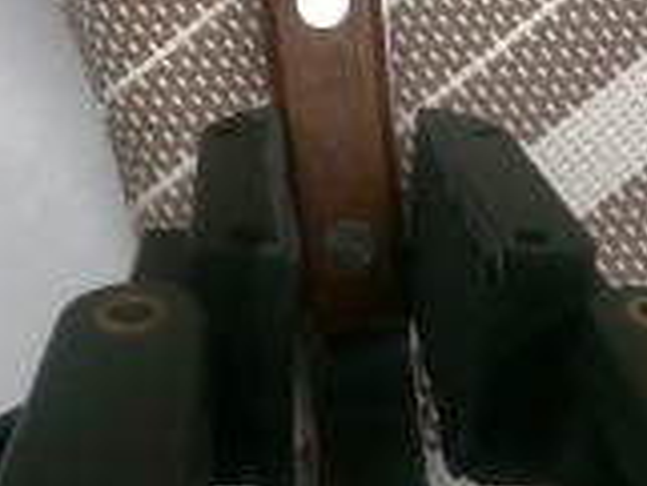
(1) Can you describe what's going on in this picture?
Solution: Black gripper jaws sit on either side of a reddish-brown wooden handle with round metal rivets. Beneath it is a brown and white woven mat, and a plain whitish surface shows on the left.
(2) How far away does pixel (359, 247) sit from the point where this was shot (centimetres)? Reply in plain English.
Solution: Pixel (359, 247) lies at roughly 10 centimeters from the camera.
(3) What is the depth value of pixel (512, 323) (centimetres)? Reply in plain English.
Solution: As far as I can tell, pixel (512, 323) is 8 centimeters from the camera.
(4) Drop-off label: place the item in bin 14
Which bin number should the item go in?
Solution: Bin 14.
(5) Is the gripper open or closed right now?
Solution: Open, at least partly.
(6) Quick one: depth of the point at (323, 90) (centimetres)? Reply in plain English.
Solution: The image puts the point at (323, 90) at a depth of 10 centimeters.
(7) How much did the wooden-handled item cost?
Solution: I can't tell its price from the photo.
